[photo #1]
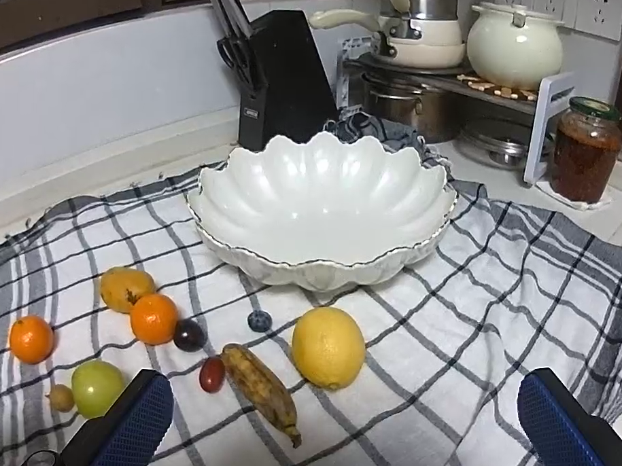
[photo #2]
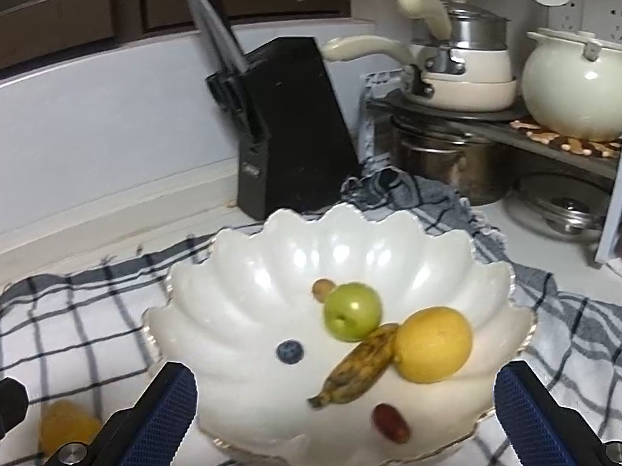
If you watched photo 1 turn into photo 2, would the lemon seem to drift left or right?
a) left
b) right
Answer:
b
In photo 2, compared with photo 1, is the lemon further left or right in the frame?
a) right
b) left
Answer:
a
